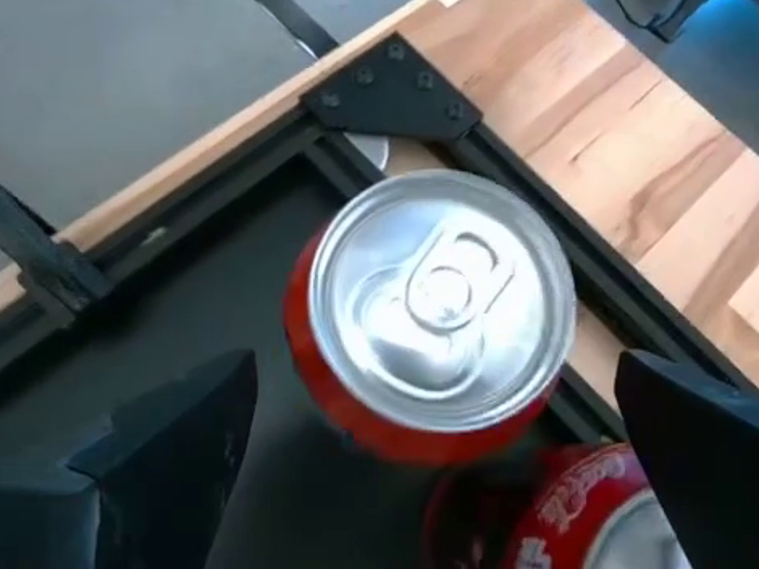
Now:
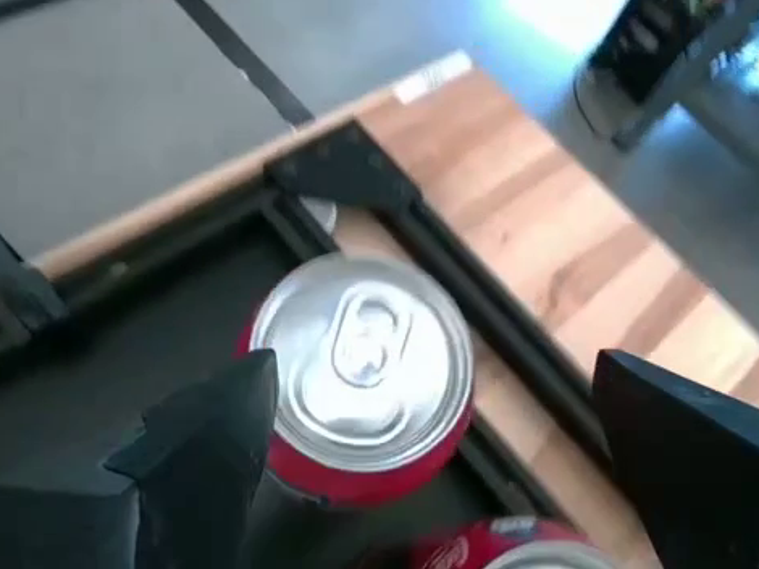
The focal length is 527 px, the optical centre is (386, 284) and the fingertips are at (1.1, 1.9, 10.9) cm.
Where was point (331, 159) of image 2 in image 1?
[375, 82]
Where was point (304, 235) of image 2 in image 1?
[354, 175]
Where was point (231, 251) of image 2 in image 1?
[274, 199]
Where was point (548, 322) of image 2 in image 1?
[629, 253]
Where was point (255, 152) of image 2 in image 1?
[288, 83]
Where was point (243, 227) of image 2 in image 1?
[284, 171]
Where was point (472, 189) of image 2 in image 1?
[535, 106]
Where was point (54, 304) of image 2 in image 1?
[93, 280]
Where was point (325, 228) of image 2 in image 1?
[376, 165]
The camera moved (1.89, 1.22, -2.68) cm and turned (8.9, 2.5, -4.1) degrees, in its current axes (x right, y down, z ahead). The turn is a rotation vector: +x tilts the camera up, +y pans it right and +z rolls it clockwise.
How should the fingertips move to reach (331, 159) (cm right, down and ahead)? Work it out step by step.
Match in image 1: (375, 82)
Lens distortion: small
Without the rotation = (375, 82) rotated by (-8.9, -2.5, 4.1) degrees = (364, 170)
Shift in x = 364 - 331 = 33 px
Pixels from centre = 364 - 386 = -22 px
Depth = (focal length × move right - pixels from centre × move ahead) / shift = (527 × 1.89 - (-22) × (-2.68)) / 33 = (996.03 - 58.96) / 33 = 937.07 / 33 = 28.4 cm
Right of the camera = (x - centre x) × depth / focal length = (331 - 386) × 28.4 / 527 = -3.0 cm
Down from the camera = (y - centre y) × depth / focal length = (159 - 284) × 28.4 / 527 = -6.7 cm
Offset = (right, down, depth) - fingertips = (-3.0, -6.7, 28.4) - (1.1, 1.9, 10.9) = (-4.1, -8.6, 17.5) cm
Would the fingertips close on that exact spot? no
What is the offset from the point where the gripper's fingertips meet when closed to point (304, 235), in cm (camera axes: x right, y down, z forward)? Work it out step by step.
Match in image 1: (354, 175)
Lens distortion: small
Without the rotation = (354, 175) rotated by (-8.9, -2.5, 4.1) degrees = (337, 255)
Shift in x = 337 - 304 = 33 px
Pixels from centre = 337 - 386 = -49 px
Depth = (focal length × move right - pixels from centre × move ahead) / shift = (527 × 1.89 - (-49) × (-2.68)) / 33 = (996.03 - 131.32) / 33 = 864.71 / 33 = 26.2 cm
Right of the camera = (x - centre x) × depth / focal length = (304 - 386) × 26.2 / 527 = -4.1 cm
Down from the camera = (y - centre y) × depth / focal length = (235 - 284) × 26.2 / 527 = -2.4 cm
Offset = (right, down, depth) - fingertips = (-4.1, -2.4, 26.2) - (1.1, 1.9, 10.9) = (-5.2, -4.3, 15.3) cm
Would the fingertips close on that exact spot? no
